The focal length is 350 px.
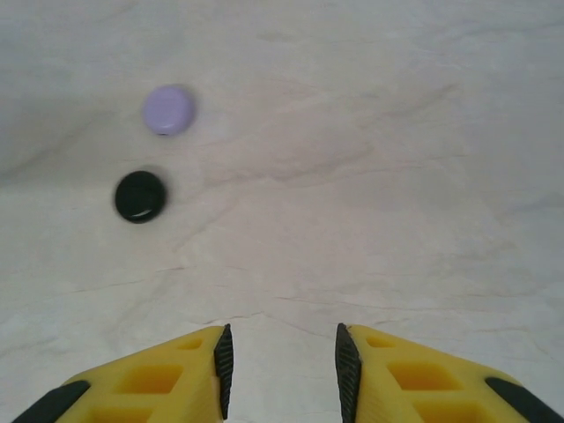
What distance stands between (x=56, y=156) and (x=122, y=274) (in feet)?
0.49

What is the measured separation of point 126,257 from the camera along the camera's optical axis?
318 millimetres

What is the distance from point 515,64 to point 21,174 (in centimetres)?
49.3

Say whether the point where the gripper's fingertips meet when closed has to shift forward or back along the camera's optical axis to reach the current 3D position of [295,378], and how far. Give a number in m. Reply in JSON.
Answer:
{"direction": "forward", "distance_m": 0.181}

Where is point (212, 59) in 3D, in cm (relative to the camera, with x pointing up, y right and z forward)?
(15.9, -6.7, 35.7)

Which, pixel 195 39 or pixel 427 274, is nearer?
pixel 427 274

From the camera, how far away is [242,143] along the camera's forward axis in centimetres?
33.0

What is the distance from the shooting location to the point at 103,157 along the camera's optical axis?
347 mm

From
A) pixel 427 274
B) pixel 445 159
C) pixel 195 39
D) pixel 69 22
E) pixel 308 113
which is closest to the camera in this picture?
pixel 427 274

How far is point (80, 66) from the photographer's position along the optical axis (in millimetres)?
379

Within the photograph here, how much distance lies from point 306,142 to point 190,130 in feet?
0.38

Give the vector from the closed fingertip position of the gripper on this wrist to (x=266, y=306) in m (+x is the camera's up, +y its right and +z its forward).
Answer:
(-0.043, -0.011, 0.198)

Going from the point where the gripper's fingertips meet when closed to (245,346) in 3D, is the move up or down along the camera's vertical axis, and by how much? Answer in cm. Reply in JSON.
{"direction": "down", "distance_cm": 7.5}

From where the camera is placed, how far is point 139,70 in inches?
14.43

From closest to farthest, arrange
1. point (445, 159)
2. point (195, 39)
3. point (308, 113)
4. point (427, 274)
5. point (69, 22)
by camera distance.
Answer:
point (427, 274) < point (445, 159) < point (308, 113) < point (195, 39) < point (69, 22)

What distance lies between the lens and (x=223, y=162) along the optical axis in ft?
1.07

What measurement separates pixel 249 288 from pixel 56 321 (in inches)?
7.13

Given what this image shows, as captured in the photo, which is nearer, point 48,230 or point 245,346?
point 245,346

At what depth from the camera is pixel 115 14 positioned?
391 millimetres

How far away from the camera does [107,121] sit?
1.171 feet

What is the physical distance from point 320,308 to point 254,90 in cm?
21.6

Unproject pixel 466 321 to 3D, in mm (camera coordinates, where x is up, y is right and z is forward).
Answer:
(-84, 147, 267)

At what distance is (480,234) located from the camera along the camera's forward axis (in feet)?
0.92

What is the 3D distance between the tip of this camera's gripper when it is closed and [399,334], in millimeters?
211

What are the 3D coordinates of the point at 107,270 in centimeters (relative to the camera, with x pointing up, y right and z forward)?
(-5.3, -15.7, 31.7)

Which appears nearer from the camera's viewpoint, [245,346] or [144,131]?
[245,346]

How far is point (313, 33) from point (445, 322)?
0.29 metres
